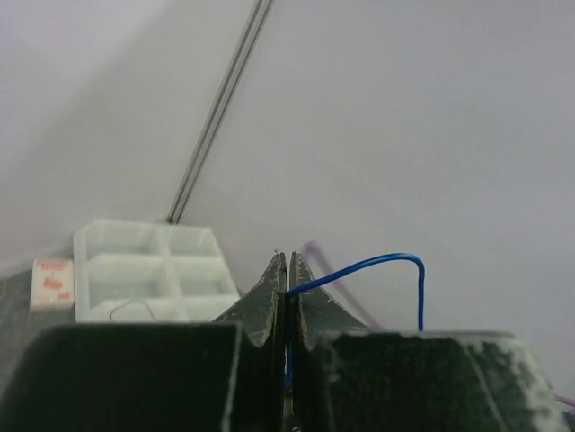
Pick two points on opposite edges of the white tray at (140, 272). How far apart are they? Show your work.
Physical size ≈ 34.4 cm
Edge pixels: (75, 270), (228, 270)
Apparent size = 228 - 75 = 153 px
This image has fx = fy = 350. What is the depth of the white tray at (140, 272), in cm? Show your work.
Distance = focal length · physical size / apparent size = 350 · 34.4 / 153 = 78.7 cm
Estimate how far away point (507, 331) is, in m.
0.712
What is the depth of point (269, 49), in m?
0.806
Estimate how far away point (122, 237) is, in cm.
84.9
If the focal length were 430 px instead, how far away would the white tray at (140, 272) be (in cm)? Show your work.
Distance = focal length · physical size / apparent size = 430 · 34.4 / 153 = 96.7 cm
